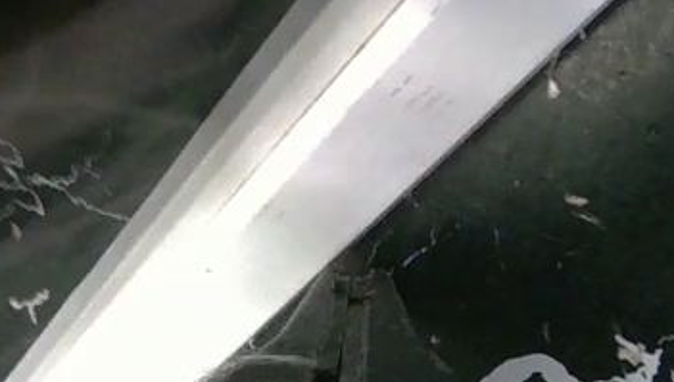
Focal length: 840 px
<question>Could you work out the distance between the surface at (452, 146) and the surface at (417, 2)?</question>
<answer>2.5 centimetres.</answer>
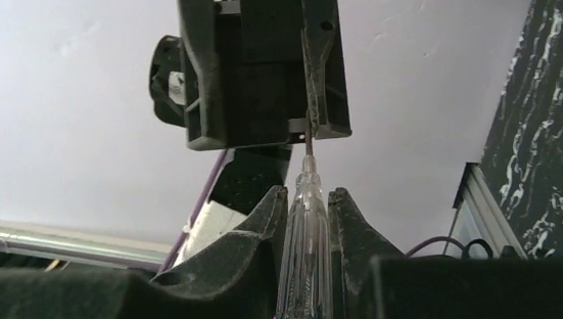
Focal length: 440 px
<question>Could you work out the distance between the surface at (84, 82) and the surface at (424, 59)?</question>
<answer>56.6 centimetres.</answer>
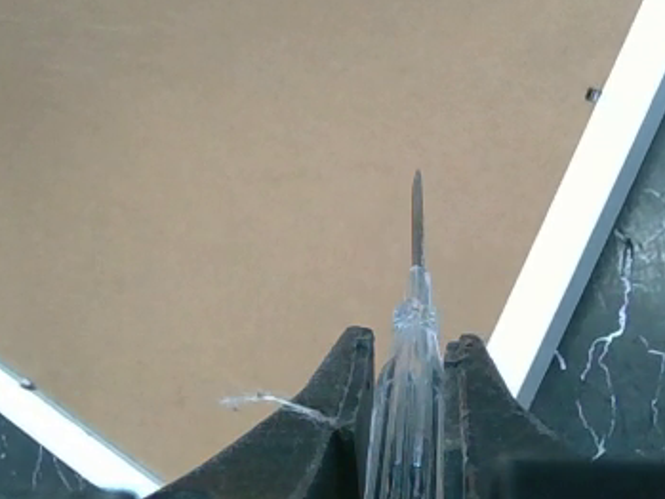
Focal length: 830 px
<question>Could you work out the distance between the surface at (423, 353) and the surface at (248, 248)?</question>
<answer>22.5 centimetres.</answer>
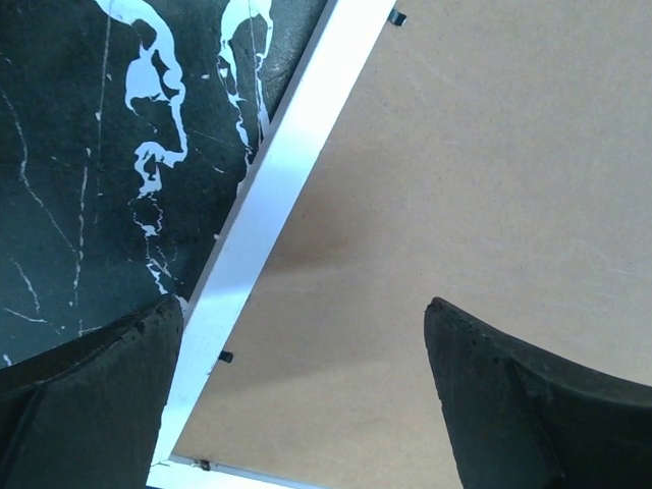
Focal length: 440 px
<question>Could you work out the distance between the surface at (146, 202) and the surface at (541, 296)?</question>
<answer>18.6 centimetres.</answer>
